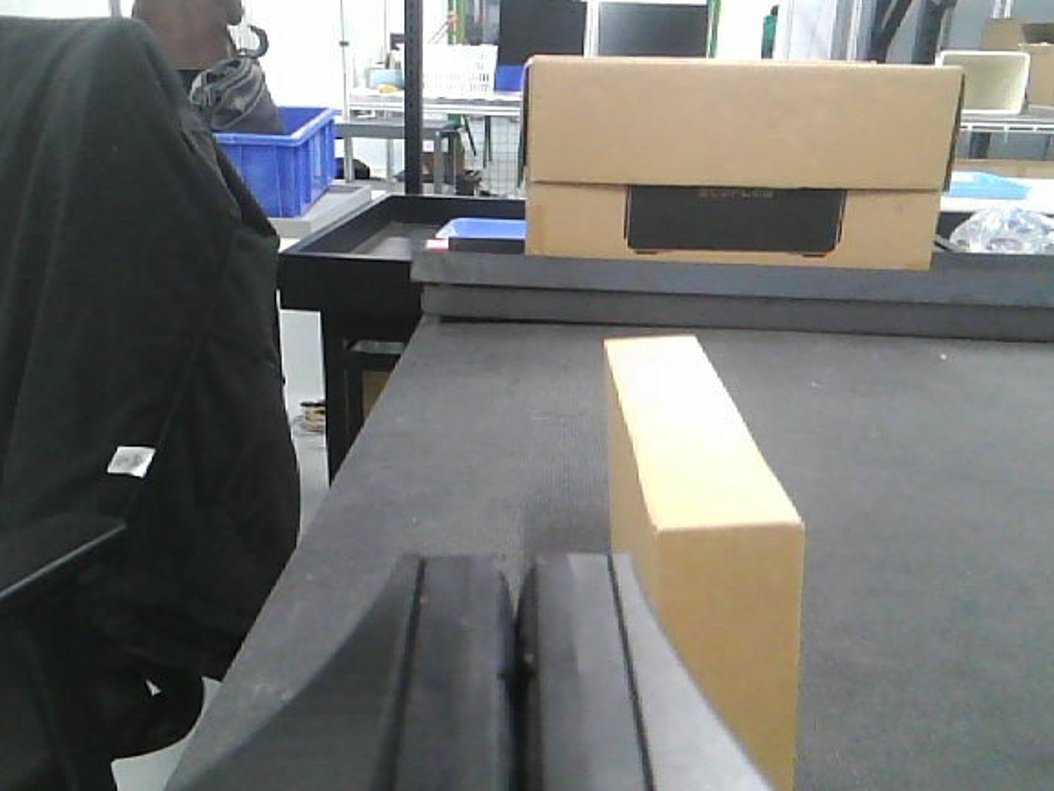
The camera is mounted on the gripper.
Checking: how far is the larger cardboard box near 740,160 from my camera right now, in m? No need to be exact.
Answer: 1.00
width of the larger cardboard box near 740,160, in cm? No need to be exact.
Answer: 22
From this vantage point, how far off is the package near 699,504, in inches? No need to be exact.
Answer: 13
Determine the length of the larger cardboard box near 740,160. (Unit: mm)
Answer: 469
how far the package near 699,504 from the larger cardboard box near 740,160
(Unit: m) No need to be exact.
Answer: 0.75
